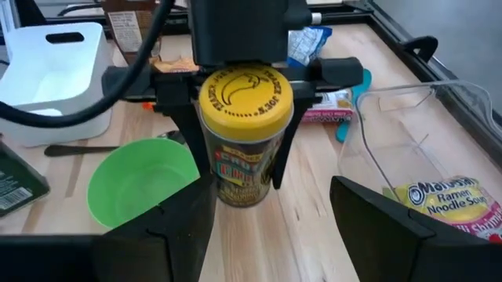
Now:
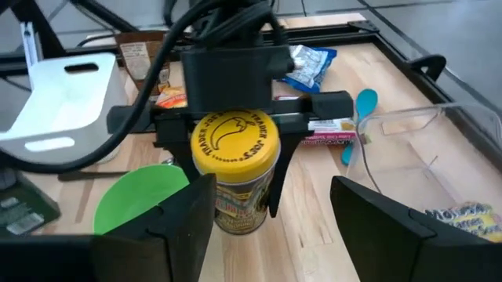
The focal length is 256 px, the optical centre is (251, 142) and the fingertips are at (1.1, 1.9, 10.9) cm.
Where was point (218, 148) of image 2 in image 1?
[230, 103]
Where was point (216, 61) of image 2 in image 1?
[230, 7]
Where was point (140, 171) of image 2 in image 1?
[132, 146]
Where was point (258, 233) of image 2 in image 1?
[260, 207]
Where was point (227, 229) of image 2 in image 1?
[230, 202]
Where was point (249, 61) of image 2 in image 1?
[265, 8]
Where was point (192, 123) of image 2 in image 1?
[195, 87]
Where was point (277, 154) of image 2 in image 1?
[290, 114]
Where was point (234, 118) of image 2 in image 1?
[246, 74]
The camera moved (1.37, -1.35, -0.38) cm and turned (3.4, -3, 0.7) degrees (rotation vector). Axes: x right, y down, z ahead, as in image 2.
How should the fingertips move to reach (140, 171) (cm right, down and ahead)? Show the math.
Match in image 1: (132, 146)
Lens distortion: small
Corrected for the turn = (132, 146) rotated by (-3.4, 3, -0.7) degrees = (148, 162)
Parallax in y = 162 - 171 = -9 px, too small to triangulate
Depth ≈ 32.3 cm
Right of the camera ≈ -14.2 cm
Down from the camera ≈ 3.8 cm
From the fingertips = (right, down, depth) - fingertips = (-14.2, 3.8, 32.3) - (1.1, 1.9, 10.9) = (-15.3, 1.9, 21.4) cm
If I closed now, would that point be between the fingertips? no
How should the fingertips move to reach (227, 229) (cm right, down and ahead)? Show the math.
Match in image 1: (230, 202)
Lens distortion: small
Corrected for the turn = (230, 202) rotated by (-3.4, 3, -0.7) degrees = (244, 218)
Parallax in x = 244 - 227 = 17 px
Pixels from centre = 244 - 251 = -7 px
Depth = (focal length * move right - pixels from centre * move ahead) / parallax = (256 * 1.37 - (-7) * (-0.38)) / 17 = (350.72 - 2.66) / 17 = 348.06 / 17 = 20.5 cm
Right of the camera = (x - centre x) * depth / focal length = (227 - 251) * 20.5 / 256 = -1.9 cm
Down from the camera = (y - centre y) * depth / focal length = (229 - 142) * 20.5 / 256 = 7.0 cm
From the fingertips = (right, down, depth) - fingertips = (-1.9, 7.0, 20.5) - (1.1, 1.9, 10.9) = (-3.0, 5.1, 9.6) cm
If I closed now, would that point be between the fingertips? no
